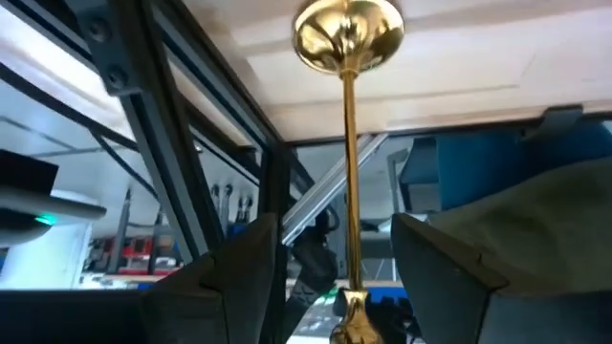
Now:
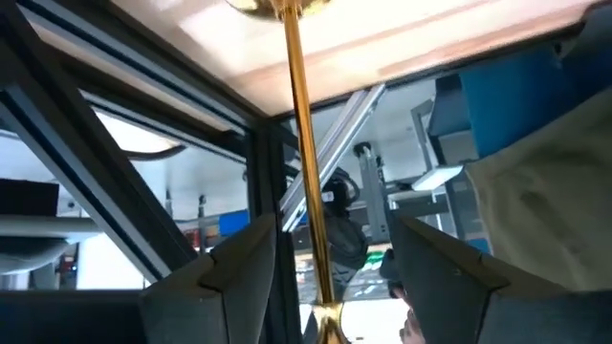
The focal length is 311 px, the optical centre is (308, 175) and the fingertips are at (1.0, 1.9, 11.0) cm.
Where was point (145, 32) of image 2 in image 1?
[219, 57]
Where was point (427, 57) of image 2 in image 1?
[426, 120]
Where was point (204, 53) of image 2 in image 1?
[256, 82]
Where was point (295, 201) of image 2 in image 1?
[297, 219]
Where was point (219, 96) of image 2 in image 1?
[255, 117]
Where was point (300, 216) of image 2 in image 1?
[298, 233]
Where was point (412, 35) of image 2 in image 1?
[418, 102]
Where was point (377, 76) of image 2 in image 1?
[383, 127]
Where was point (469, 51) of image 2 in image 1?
[457, 122]
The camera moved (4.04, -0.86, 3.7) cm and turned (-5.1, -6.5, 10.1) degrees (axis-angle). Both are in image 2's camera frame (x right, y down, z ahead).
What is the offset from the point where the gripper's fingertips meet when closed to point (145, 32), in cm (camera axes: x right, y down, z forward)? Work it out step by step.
Same point in image 1: (219, 57)
Lens distortion: small
Corrected for the turn = (219, 57) rotated by (5.1, 6.5, -10.1) degrees = (232, 43)
Disparity in x = 232 - 145 = 87 px
Pixels from centre = 232 - 308 = -76 px
Depth = (focal length · move right - pixels from centre · move ahead) / disparity = (311 · 4.04 - (-76) · 3.7) / 87 = (1256.44 - (-281.2)) / 87 = 1537.64 / 87 = 17.7 cm
Right of the camera = (x - centre x) · depth / focal length = (145 - 308) · 17.7 / 311 = -9.3 cm
Down from the camera = (y - centre y) · depth / focal length = (32 - 175) · 17.7 / 311 = -8.1 cm
Offset = (right, down, depth) - fingertips = (-9.3, -8.1, 17.7) - (1.0, 1.9, 11.0) = (-10.3, -10.0, 6.7) cm
Between the fingers? no
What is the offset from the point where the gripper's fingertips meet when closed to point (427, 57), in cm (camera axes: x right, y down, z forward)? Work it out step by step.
Same point in image 1: (426, 120)
Lens distortion: small
Corrected for the turn = (426, 120) rotated by (5.1, 6.5, -10.1) degrees = (456, 63)
Disparity in x = 456 - 427 = 29 px
Pixels from centre = 456 - 308 = 148 px
Depth = (focal length · move right - pixels from centre · move ahead) / disparity = (311 · 4.04 - 148 · 3.7) / 29 = (1256.44 - 547.6) / 29 = 708.84 / 29 = 24.4 cm
Right of the camera ≈ 9.5 cm
Down from the camera ≈ -9.3 cm
Offset = (right, down, depth) - fingertips = (9.5, -9.3, 24.4) - (1.0, 1.9, 11.0) = (8.5, -11.2, 13.4) cm
Between the fingers? no
